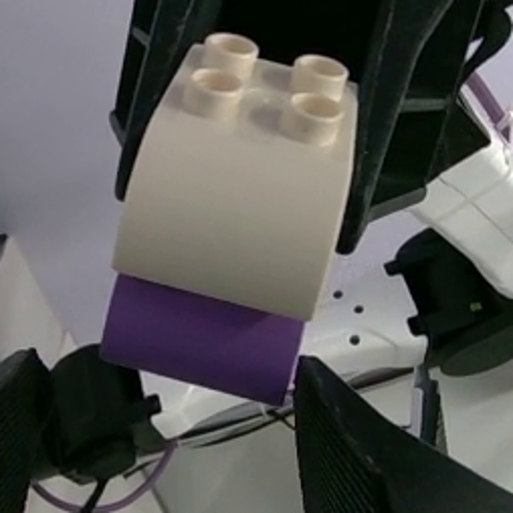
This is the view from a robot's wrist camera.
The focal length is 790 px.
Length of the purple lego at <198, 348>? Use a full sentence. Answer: The overall length of the purple lego at <198, 348> works out to 3.1cm.
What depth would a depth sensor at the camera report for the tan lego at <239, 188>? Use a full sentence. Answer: The range from the camera to the tan lego at <239, 188> is 11.6cm.
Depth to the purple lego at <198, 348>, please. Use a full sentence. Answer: From the look of it, the purple lego at <198, 348> is 12.8cm from the camera.
